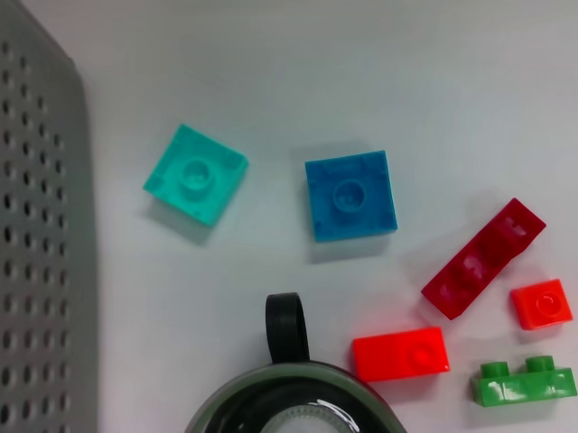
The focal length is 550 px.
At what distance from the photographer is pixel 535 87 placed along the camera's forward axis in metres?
0.225

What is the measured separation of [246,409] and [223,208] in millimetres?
81

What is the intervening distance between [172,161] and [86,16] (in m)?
0.089

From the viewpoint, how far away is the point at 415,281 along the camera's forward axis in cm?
21.5

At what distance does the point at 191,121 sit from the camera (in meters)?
0.240

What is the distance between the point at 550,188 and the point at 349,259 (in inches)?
3.25

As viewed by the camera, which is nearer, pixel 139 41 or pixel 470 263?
pixel 470 263

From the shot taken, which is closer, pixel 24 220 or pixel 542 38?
pixel 24 220

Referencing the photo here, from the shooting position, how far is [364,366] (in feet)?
0.662

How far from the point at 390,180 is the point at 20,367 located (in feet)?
0.485

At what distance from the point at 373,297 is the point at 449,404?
0.155 feet

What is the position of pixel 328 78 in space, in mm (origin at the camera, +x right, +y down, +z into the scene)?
(19, -61, 236)

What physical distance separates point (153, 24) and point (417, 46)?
4.64 inches

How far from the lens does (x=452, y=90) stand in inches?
9.00

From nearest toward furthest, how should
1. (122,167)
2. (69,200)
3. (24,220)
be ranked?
1. (24,220)
2. (69,200)
3. (122,167)

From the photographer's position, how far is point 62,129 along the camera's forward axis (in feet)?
0.677

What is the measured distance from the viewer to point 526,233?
0.205 m

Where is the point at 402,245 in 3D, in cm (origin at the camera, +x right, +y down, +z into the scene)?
(4.7, 1.0, 21.9)

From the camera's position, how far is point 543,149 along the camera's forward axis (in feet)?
0.720

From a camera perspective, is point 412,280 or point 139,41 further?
point 139,41

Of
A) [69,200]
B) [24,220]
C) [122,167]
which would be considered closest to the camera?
[24,220]

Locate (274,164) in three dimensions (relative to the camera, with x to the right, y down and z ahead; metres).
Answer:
(-0.004, -0.023, 0.232)

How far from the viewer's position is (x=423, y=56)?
0.233 meters
